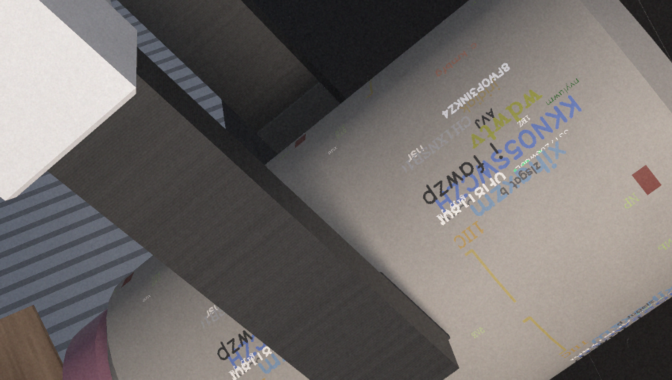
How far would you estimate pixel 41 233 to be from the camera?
1.92m

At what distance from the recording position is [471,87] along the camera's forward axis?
20.0 centimetres

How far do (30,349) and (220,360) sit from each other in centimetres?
52.9

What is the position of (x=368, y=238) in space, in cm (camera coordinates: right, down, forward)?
(0.6, 1.0, 20.2)

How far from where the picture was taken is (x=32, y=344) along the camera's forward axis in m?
0.70

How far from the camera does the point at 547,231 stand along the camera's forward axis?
0.635 feet

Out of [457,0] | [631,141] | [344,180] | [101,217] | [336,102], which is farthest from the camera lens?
[101,217]

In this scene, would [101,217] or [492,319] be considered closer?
[492,319]

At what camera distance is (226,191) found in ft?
0.53

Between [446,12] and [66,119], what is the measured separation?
0.947ft

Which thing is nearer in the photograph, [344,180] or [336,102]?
[344,180]

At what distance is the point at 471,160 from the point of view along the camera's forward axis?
0.643 ft

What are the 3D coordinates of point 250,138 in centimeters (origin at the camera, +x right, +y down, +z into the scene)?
(-6.0, -3.6, 70.1)

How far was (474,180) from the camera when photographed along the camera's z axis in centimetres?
19.5

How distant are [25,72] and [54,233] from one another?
185.5cm

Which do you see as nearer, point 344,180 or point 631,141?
point 631,141

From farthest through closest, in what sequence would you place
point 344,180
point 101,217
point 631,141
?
point 101,217 > point 344,180 > point 631,141

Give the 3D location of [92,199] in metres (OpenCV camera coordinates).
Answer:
(-0.038, 0.001, 0.158)

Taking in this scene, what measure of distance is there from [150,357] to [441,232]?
70mm

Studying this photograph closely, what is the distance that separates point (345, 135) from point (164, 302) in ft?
0.18

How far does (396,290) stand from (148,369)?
0.06 meters

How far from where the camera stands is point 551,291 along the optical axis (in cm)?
19.9

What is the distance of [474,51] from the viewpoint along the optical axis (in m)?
0.20
